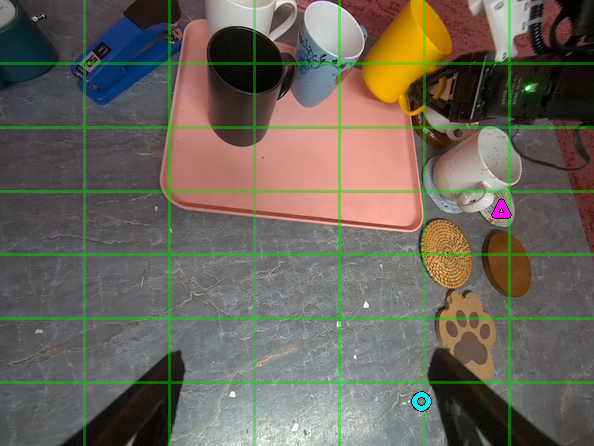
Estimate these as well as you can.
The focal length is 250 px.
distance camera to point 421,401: 13.3 in
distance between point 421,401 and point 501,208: 14.5 in
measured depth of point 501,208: 18.7 in
